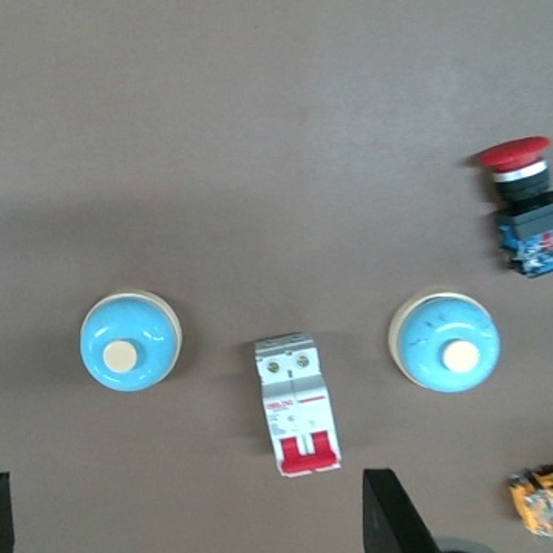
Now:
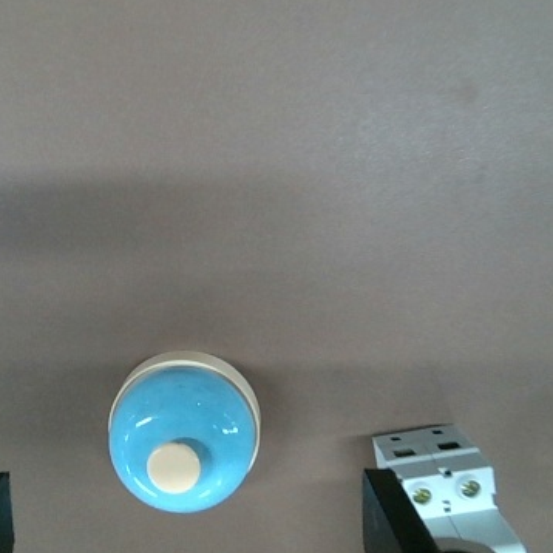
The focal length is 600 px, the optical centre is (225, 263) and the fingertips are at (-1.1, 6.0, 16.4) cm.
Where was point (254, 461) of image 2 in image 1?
[176, 359]
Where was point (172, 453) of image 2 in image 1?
[119, 347]
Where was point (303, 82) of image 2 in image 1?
[198, 112]
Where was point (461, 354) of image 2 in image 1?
[309, 285]
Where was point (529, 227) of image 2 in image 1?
[347, 200]
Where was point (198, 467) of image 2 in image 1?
[135, 357]
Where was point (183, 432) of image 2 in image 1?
[126, 335]
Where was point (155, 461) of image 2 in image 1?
[108, 352]
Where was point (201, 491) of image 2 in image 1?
[139, 375]
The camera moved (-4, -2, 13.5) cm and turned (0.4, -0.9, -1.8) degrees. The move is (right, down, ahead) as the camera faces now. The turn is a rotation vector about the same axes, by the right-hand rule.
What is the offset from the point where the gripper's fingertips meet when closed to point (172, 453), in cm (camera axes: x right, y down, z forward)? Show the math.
In image 1: (119, 347)
Lens distortion: small
Corrected for the turn = (119, 347) rotated by (-0.4, 0.9, 1.8) degrees = (126, 348)
Disparity in y = 348 - 453 = -105 px
Pixels from centre = 348 - 263 = 85 px
Depth = (focal length * move down - pixels from centre * move ahead) / disparity = (600 * (-2) - 85 * 13.5) / (-105) = (-1200 - 1147.5) / (-105) = -2347.5 / (-105) = 22.4 cm
Right of the camera = (x - centre x) * depth / focal length = (172 - 225) * 22.4 / 600 = -2.0 cm
Down from the camera = (y - centre y) * depth / focal length = (453 - 263) * 22.4 / 600 = 7.1 cm
From the fingertips = (right, down, depth) - fingertips = (-2.0, 7.1, 22.4) - (-1.1, 6.0, 16.4) = (-0.9, 1.1, 6.0) cm
Would the fingertips close on that exact spot? no
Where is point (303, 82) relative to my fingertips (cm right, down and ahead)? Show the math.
In image 1: (198, 112)
Lens distortion: small
Corrected for the turn = (198, 112) rotated by (-0.4, 0.9, 1.8) degrees = (212, 116)
Disparity in x = 212 - 303 = -91 px
Pixels from centre = 212 - 225 = -13 px
Depth = (focal length * move right - pixels from centre * move ahead) / disparity = (600 * (-4) - (-13) * 13.5) / (-91) = (-2400 - (-175.5)) / (-91) = -2224.5 / (-91) = 24.4 cm
Right of the camera = (x - centre x) * depth / focal length = (303 - 225) * 24.4 / 600 = 3.2 cm
Down from the camera = (y - centre y) * depth / focal length = (82 - 263) * 24.4 / 600 = -7.4 cm
From the fingertips = (right, down, depth) - fingertips = (3.2, -7.4, 24.4) - (-1.1, 6.0, 16.4) = (4.3, -13.4, 8.0) cm
Would the fingertips close on that exact spot? no
